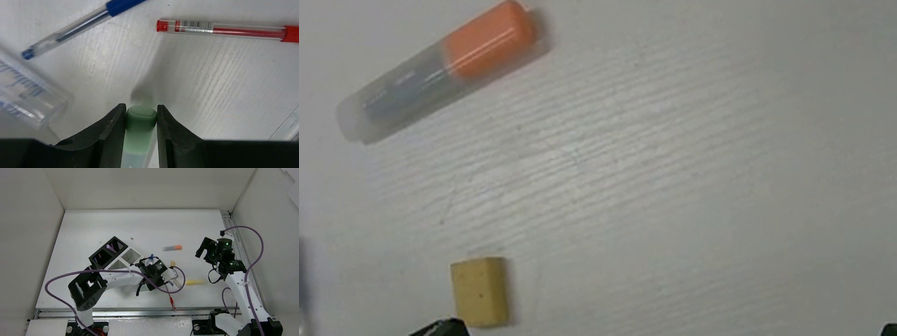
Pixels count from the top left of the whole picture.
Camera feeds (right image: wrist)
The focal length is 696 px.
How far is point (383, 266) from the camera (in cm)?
36.0
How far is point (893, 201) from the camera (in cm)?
28.3
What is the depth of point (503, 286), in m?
0.337
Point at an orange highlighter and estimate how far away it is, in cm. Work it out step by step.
Location: (441, 69)
Edge pixels: (428, 48), (456, 98)
Size in the image = sqrt((456 - 428)^2 + (98 - 48)^2) = 57 px
True size: about 2.7 cm
Depth = focal length * true size / size in the image = 696 * 2.7 / 57 = 33.0 cm
